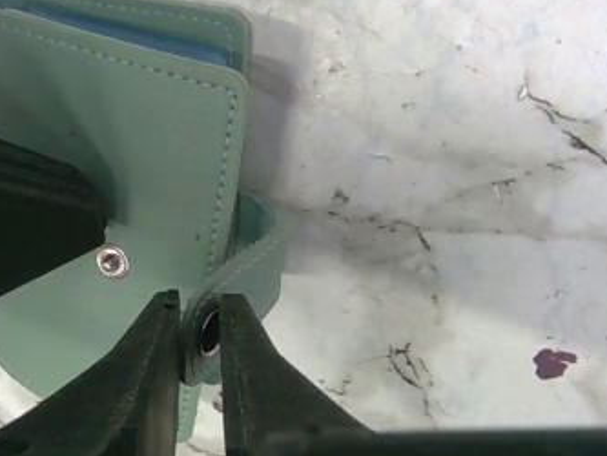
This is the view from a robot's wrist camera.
1. how far pixel (327, 4) from pixel (312, 254)
(Unit: mm) Leave out the unit.
60
2. What's the as-the-crow-flies distance from pixel (133, 422) to pixel (431, 225) (mm)? Leave out the unit.
96
3. How far away from the viewer does pixel (299, 425) sit (mm)? Leave out the unit.
82
